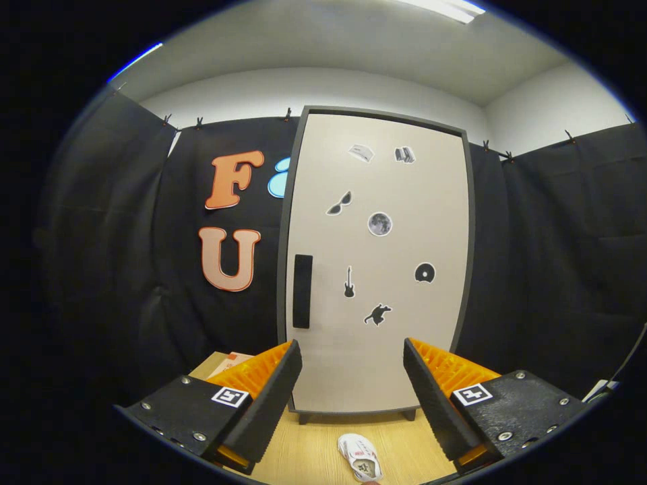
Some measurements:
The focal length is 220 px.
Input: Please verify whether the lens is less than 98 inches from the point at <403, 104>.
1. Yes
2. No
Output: 1. Yes
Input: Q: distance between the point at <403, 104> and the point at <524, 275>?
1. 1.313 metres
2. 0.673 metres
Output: 1. 1.313 metres
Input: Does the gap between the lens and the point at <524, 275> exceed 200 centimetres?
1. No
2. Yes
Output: 1. No
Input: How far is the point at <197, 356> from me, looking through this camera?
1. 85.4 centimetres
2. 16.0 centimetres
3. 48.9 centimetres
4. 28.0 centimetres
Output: 1. 85.4 centimetres
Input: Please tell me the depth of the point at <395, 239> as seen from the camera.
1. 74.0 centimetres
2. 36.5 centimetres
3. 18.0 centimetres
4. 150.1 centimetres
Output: 2. 36.5 centimetres
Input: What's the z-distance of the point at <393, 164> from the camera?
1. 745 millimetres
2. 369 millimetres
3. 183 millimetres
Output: 2. 369 millimetres
